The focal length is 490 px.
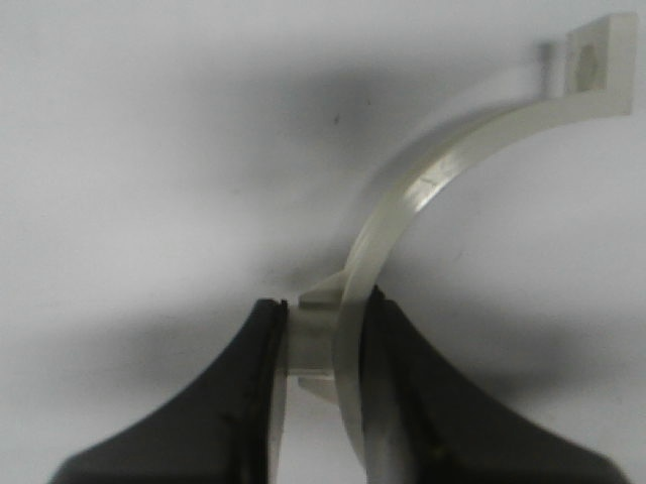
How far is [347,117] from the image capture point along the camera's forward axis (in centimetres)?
13.6

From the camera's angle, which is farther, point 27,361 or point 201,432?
point 27,361

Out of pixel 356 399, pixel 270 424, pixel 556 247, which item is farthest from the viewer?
pixel 556 247

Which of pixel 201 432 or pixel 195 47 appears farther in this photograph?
pixel 195 47

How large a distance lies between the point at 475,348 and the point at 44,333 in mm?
123

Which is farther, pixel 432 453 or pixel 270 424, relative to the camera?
pixel 270 424

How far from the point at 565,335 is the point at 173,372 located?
0.381 ft

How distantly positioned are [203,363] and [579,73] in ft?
0.419

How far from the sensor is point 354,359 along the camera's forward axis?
123 mm

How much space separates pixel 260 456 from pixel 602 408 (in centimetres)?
12.5

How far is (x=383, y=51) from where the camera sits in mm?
134

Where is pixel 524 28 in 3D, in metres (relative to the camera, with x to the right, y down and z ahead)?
(0.054, -0.052, 0.135)

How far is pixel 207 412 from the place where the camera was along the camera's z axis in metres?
0.073

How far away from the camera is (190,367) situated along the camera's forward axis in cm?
14.2

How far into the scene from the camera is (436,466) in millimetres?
60

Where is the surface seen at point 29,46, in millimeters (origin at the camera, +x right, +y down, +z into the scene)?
(-75, -44, 128)

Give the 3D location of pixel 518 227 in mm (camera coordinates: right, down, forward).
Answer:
(56, 2, 144)

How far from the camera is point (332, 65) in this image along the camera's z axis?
134 mm

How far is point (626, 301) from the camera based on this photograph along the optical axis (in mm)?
150

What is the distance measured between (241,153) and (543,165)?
8.5 cm

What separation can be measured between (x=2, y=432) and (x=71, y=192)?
0.072 m

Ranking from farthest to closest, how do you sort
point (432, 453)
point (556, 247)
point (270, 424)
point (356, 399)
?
1. point (556, 247)
2. point (356, 399)
3. point (270, 424)
4. point (432, 453)

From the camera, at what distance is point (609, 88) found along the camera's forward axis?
0.117m
